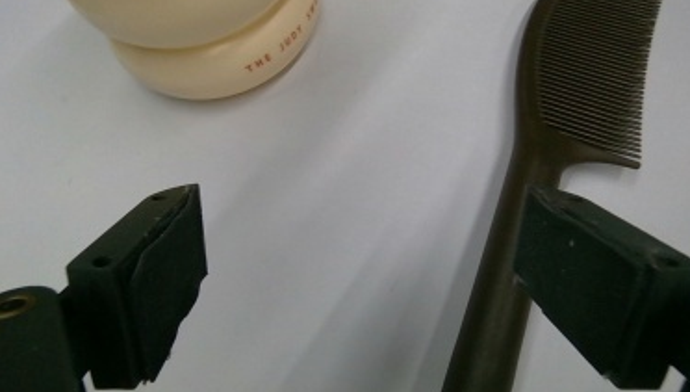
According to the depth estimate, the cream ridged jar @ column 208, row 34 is 152 mm from the camera.
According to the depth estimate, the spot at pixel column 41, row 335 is 56 mm from the camera.
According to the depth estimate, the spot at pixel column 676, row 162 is 159 mm from the camera.
